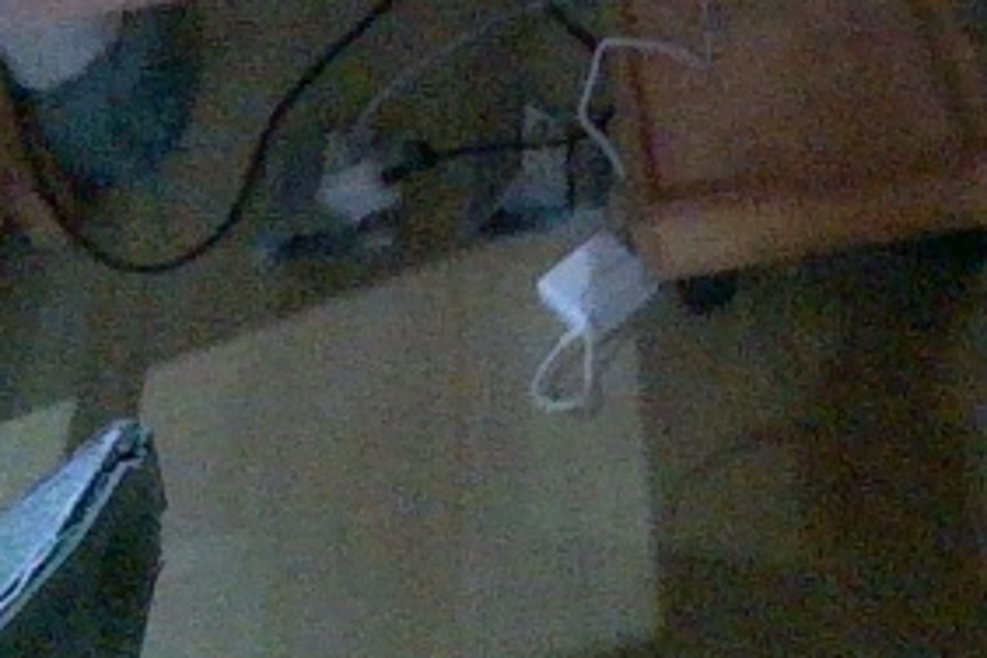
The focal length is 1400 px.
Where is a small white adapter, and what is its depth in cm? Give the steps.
Location: (596, 288)
Edges: (560, 321), (633, 256)
Span in pixels = √((633 − 560)² + (321 − 256)²) = 98 px
Real span ≈ 7.5 cm
Depth = focal length × real span ÷ span in pixels = 1400 × 7.5 ÷ 98 = 107.1 cm
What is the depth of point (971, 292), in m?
1.006
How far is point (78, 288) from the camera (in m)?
1.160
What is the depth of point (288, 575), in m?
0.959
